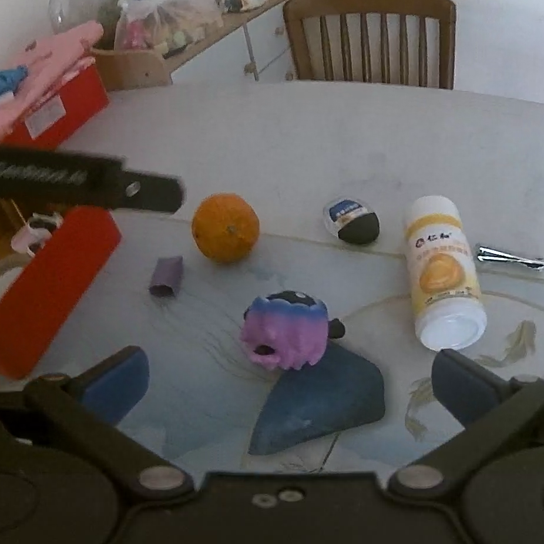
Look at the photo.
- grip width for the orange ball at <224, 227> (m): 0.053
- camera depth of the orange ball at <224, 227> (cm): 32.2
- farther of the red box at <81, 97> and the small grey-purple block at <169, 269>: red box
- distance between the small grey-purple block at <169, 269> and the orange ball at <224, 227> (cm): 6.3
